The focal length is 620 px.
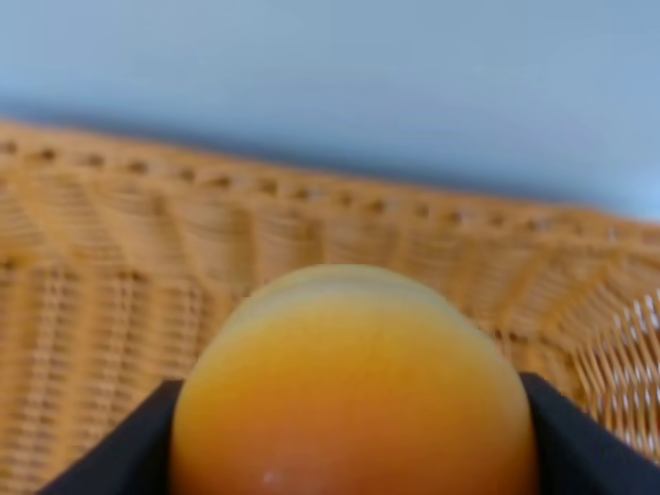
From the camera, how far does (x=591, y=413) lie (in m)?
0.11

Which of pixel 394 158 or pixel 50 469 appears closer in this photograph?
pixel 50 469

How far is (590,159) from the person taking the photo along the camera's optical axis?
0.23 metres

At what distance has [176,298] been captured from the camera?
239mm

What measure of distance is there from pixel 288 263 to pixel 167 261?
0.04m

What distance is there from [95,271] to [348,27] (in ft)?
0.43

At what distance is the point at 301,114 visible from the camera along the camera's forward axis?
8.68 inches

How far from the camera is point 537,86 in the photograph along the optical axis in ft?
0.68

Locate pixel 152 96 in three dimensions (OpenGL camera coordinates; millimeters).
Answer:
(-62, 55, -219)

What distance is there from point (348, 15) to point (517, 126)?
71 mm

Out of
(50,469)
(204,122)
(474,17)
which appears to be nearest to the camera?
(50,469)

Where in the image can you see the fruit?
[351,392]

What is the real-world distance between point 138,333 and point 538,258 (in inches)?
5.84

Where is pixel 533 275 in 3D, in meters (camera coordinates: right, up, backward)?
(0.073, -0.008, -0.222)

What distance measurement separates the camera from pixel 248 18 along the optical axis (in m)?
0.20

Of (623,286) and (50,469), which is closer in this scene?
(50,469)

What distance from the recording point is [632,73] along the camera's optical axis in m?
0.20

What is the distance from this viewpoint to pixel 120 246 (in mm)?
225
